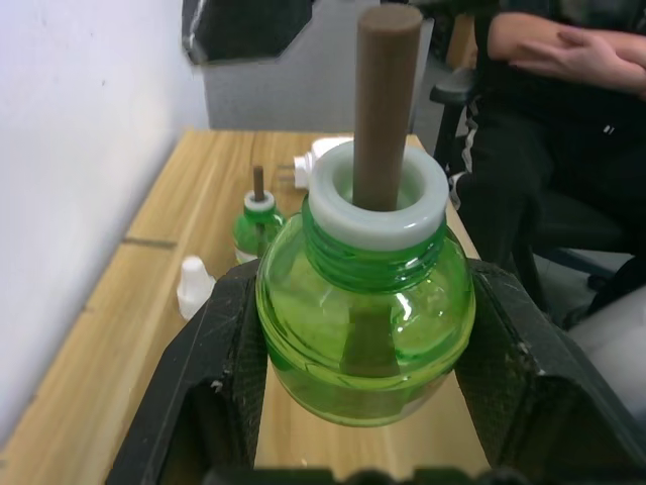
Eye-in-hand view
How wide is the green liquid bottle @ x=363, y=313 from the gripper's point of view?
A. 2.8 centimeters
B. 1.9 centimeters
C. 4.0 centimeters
C.
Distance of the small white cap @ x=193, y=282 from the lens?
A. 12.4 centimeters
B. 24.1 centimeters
B.
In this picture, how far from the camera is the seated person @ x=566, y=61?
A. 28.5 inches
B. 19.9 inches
A.
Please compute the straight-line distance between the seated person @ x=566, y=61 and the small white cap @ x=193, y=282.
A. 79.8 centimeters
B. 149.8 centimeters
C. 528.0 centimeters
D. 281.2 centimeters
A.
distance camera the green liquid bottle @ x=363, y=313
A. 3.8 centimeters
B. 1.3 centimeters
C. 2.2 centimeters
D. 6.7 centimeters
D.
